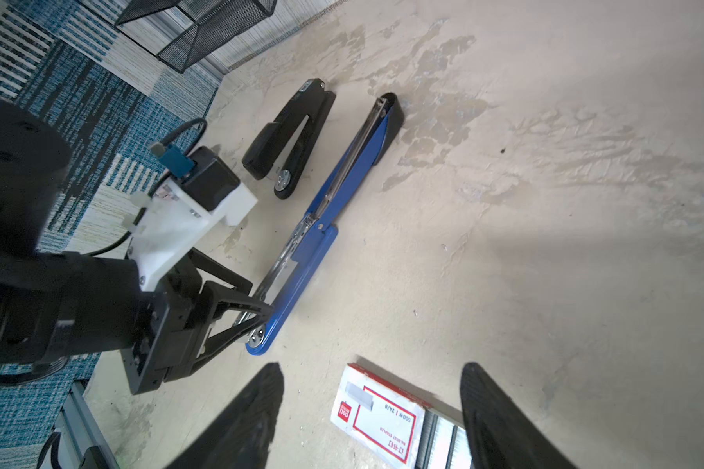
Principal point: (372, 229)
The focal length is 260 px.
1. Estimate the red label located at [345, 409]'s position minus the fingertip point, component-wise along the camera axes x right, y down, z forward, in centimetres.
(-1.8, 7.4, 10.2)
